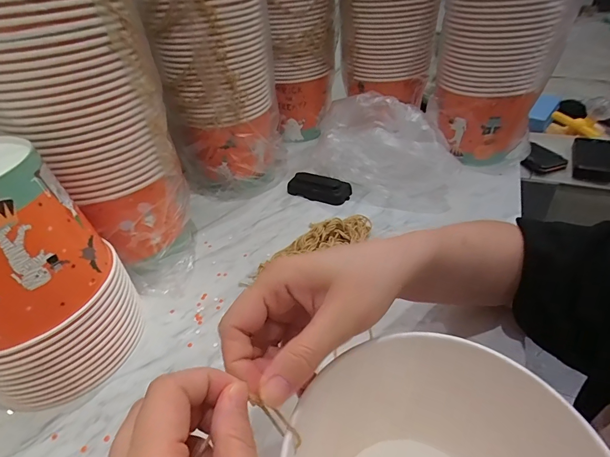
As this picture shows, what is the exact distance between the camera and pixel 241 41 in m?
0.496

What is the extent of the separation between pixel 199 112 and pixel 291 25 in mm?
246

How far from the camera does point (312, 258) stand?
0.718 ft

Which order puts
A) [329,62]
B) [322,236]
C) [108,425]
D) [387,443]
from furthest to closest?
[329,62], [322,236], [108,425], [387,443]

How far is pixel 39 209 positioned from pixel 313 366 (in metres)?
0.265

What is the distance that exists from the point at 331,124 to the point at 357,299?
1.582 feet

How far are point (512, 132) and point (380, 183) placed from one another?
0.237m

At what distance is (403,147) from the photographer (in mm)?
564

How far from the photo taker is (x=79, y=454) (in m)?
0.323

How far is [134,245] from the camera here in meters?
0.448

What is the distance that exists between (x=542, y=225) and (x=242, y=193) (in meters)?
0.437

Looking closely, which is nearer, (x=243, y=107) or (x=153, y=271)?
(x=153, y=271)

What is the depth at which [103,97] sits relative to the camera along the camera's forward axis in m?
0.369

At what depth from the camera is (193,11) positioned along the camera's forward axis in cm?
44.4

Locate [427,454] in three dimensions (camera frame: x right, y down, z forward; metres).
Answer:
(0.101, 0.186, 0.295)

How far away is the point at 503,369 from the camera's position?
0.223 metres

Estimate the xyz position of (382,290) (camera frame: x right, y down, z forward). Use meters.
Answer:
(0.048, 0.039, 0.225)

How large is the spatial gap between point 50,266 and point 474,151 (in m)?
0.635

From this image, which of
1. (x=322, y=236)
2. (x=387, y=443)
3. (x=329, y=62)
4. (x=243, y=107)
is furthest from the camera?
(x=329, y=62)

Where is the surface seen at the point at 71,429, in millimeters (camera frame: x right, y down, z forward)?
(-220, 190, 340)

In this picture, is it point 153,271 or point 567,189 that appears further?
point 567,189

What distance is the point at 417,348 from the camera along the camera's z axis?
0.800 feet
